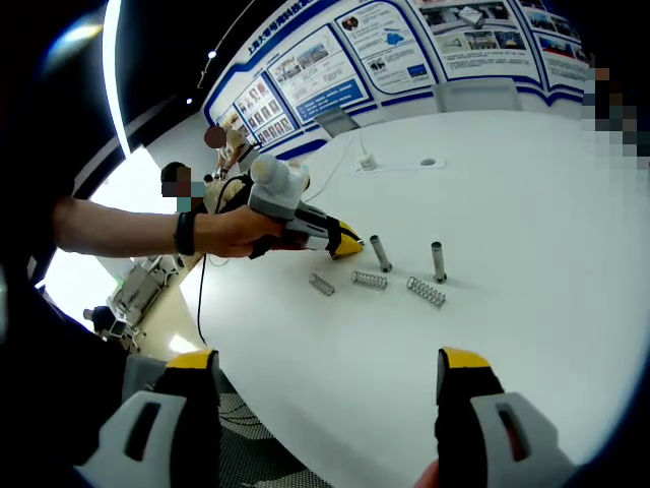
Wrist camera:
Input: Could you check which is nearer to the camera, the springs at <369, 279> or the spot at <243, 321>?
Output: The springs at <369, 279> sits closer.
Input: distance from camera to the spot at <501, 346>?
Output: Maybe 14.1 centimetres.
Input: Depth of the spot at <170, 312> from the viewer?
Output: About 236.0 centimetres.
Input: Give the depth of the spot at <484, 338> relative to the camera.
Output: 15.7 centimetres from the camera.
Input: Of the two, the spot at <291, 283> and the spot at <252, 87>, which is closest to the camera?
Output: It's the spot at <291, 283>.
